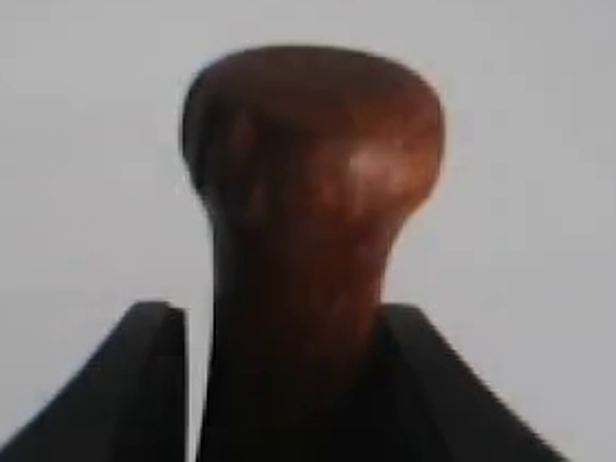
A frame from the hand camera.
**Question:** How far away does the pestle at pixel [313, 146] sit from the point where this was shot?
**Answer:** ~9.5cm

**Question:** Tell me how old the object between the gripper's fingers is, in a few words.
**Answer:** Can't tell from the photo.

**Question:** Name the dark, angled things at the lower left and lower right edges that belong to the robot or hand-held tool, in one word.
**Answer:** Fingers

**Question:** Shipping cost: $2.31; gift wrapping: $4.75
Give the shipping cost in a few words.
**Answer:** $2.31

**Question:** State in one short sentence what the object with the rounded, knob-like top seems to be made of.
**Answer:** It seems to be made of polished wood.

